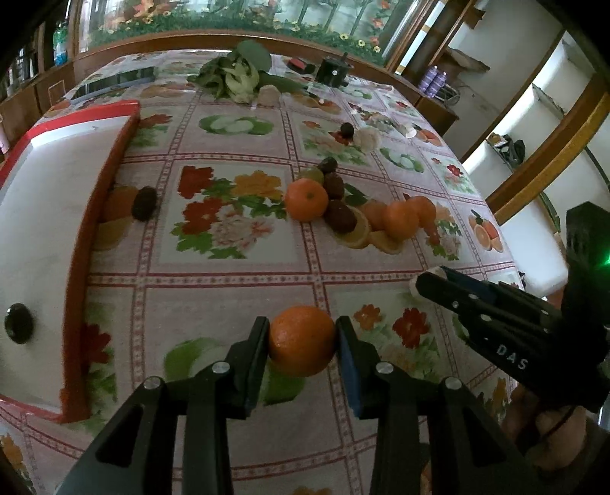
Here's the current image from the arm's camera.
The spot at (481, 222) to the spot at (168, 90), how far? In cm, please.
The segment joining the spot at (481, 222) and the spot at (168, 90) has a length of 52.7 centimetres.
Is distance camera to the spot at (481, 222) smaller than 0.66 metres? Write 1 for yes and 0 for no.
1
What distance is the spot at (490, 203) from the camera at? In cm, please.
Measured from the camera, the spot at (490, 203) is 98.0 centimetres away.
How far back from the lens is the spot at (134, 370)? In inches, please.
From the lens, the spot at (134, 370) is about 3.9 inches away.
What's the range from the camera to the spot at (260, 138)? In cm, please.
From where the picture was taken, the spot at (260, 138) is about 22.2 centimetres away.
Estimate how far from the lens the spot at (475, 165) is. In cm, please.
Looking through the camera, the spot at (475, 165) is about 99.3 centimetres away.
